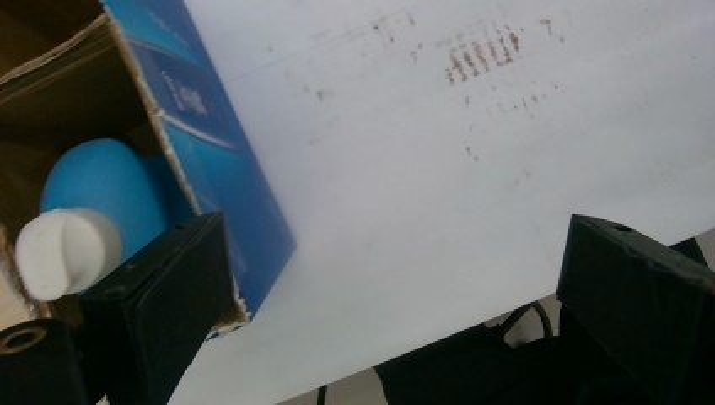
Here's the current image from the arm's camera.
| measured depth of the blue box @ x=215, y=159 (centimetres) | 21.7 |
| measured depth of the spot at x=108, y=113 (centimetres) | 25.3 |
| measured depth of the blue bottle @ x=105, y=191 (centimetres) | 15.9 |
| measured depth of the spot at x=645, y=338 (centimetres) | 7.0 |
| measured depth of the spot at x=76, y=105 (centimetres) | 21.9 |
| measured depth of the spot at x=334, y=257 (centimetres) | 34.3 |
